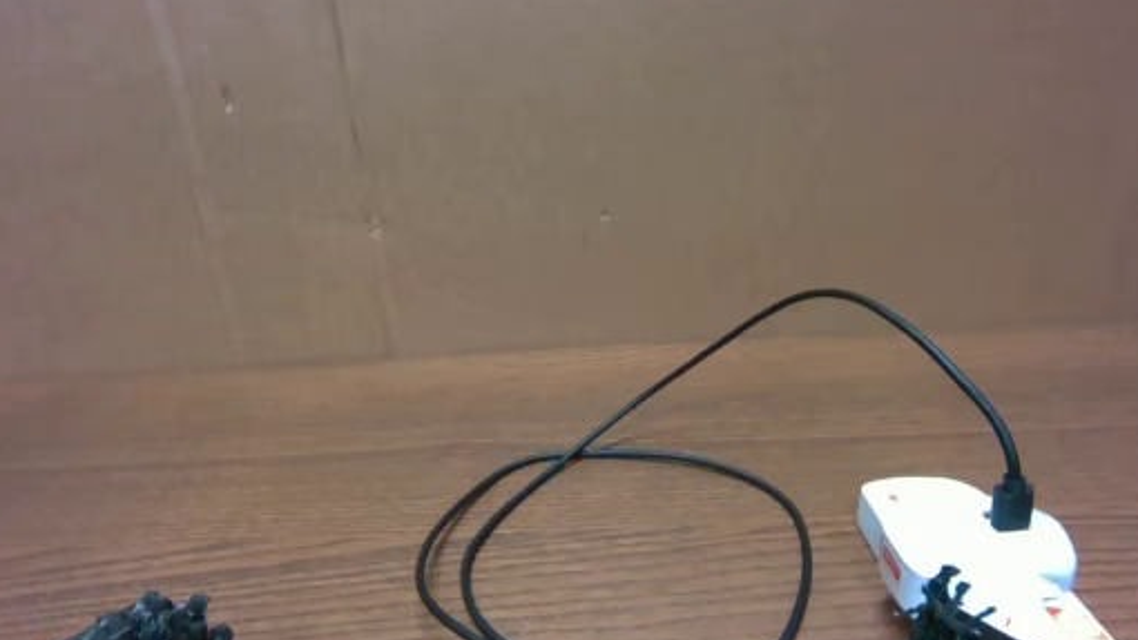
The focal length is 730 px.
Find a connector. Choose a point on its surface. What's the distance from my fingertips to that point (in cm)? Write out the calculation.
Where the fingertips would meet: pixel (556, 637), depth ≈ 9.5 cm
Connector: pixel (1014, 498), depth ≈ 29.0 cm
Ahead = object depth - fingertip depth = 29.0 - 9.5 = 19.5 cm
Right of the fingertips ≈ 18.4 cm
Down from the fingertips ≈ 1.6 cm
Distance = √(ahead² + right² + down²) = √(19.5² + 18.4² + 1.6²) = 26.9 cm
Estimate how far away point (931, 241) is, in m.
0.593
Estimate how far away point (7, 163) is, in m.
0.596
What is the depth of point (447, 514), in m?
0.429
